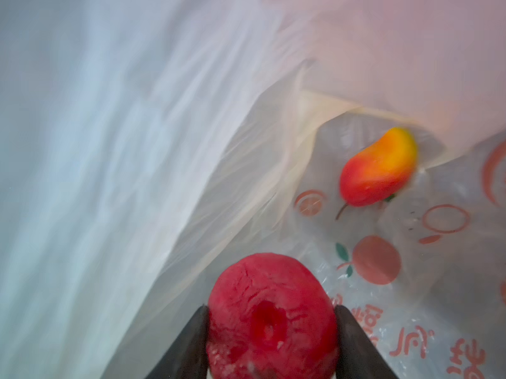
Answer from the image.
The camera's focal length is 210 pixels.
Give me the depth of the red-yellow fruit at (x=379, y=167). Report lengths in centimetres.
The camera is 23.6 cm from the red-yellow fruit at (x=379, y=167).
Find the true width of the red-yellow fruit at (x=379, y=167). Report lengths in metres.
Somewhere near 0.058 m.
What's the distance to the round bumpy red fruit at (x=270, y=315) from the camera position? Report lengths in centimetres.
7.9 cm, roughly.
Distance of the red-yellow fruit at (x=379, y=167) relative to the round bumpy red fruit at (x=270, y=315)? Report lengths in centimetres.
Roughly 21.0 cm in a straight line.
